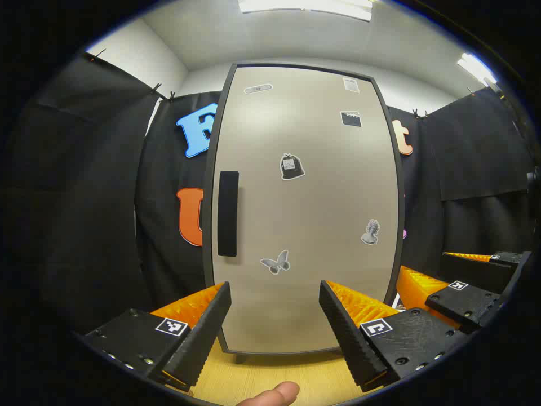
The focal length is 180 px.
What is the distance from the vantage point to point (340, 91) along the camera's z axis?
30.4 centimetres

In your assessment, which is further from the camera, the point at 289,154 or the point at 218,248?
the point at 289,154

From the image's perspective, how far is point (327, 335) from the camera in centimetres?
26.4

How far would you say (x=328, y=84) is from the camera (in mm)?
305

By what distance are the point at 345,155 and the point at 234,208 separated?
216 millimetres

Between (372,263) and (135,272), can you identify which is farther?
(135,272)

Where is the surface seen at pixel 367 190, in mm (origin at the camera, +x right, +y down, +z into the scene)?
(172, -26, 285)

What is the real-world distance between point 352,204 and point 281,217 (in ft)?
0.408

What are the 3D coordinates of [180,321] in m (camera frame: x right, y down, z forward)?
(-0.053, 0.076, 0.072)

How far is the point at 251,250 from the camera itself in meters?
0.277

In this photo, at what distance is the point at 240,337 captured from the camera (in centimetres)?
26.6

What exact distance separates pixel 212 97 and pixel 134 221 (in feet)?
2.873

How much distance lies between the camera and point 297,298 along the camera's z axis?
0.891 ft

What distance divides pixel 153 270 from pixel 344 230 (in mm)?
923

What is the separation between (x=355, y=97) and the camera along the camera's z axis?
0.303 metres

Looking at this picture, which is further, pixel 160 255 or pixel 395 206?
pixel 160 255

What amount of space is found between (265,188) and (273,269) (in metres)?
0.151

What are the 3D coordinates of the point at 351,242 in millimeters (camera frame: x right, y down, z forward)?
(137, 76, 278)

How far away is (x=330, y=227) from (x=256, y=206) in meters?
0.126

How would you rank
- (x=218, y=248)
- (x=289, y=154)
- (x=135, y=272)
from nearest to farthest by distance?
(x=218, y=248), (x=289, y=154), (x=135, y=272)

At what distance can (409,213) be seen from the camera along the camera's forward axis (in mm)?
787

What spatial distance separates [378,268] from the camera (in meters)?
0.272

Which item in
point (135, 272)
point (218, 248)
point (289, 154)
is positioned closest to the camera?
point (218, 248)
